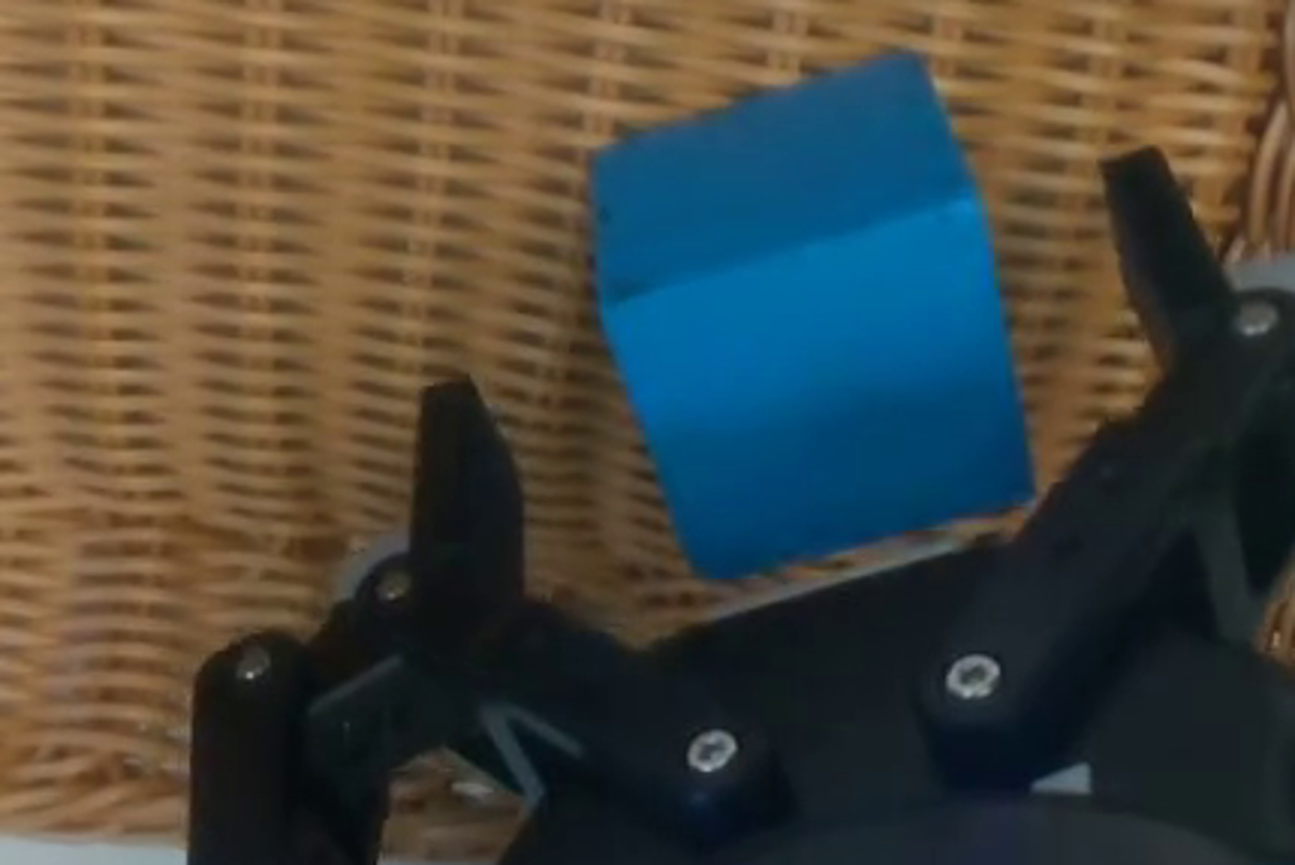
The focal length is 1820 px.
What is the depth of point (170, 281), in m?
0.293
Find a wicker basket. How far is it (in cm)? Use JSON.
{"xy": [73, 161], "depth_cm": 28.1}
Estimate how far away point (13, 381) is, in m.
0.305
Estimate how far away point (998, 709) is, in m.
0.132
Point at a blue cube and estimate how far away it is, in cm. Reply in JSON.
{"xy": [790, 242], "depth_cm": 23.3}
